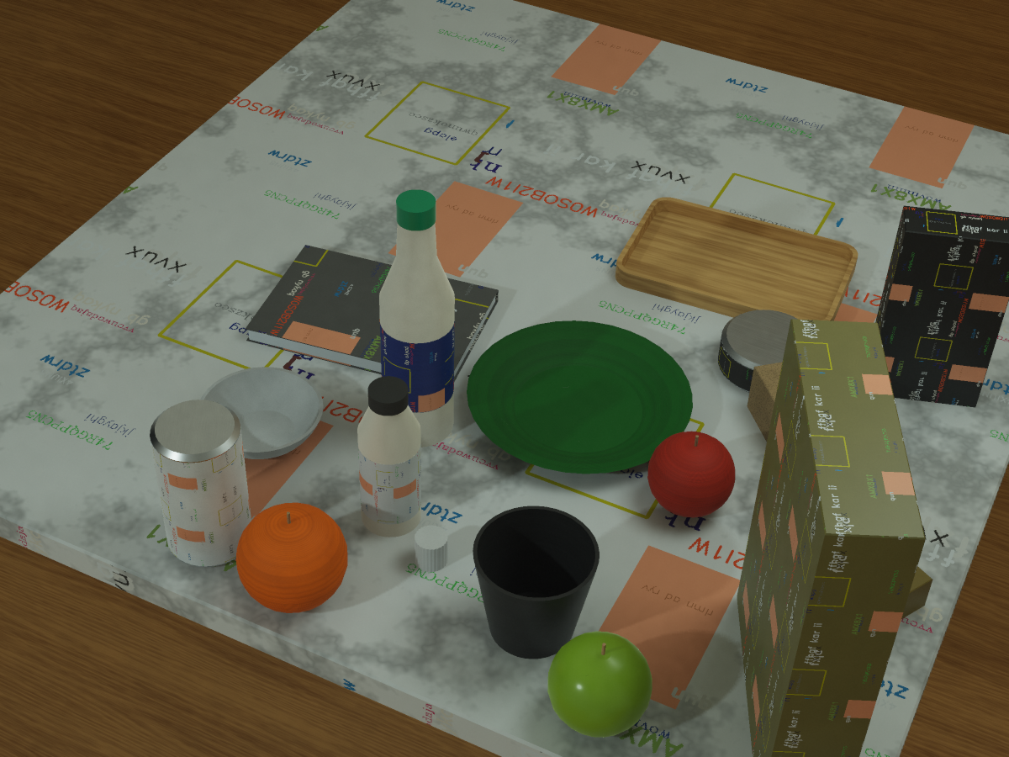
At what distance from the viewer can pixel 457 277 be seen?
1.503 meters

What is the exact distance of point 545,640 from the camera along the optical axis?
3.776ft

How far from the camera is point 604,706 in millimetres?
1079

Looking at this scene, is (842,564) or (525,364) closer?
(842,564)

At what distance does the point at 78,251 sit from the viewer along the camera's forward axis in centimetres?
151.6

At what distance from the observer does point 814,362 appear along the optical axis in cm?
100.2

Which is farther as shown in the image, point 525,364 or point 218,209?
point 218,209

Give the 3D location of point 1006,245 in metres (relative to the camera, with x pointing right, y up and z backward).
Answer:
(0.402, 0.107, -1.272)

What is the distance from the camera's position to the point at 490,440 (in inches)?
52.79

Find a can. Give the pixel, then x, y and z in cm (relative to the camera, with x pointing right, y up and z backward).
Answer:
(201, 481), at (-22.1, -7.5, -116.0)

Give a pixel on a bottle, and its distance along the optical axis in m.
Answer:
(389, 460), 1.199 m

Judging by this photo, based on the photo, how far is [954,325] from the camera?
1.332 metres

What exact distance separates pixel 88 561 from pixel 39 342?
264 millimetres

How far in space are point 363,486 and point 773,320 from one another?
16.38 inches

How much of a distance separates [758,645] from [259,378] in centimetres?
49.3

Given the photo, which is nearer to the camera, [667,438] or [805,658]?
[805,658]

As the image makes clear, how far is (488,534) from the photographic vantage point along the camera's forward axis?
3.809 ft

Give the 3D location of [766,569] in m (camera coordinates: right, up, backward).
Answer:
(0.179, -0.130, -1.088)

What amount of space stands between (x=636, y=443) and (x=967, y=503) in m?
0.274
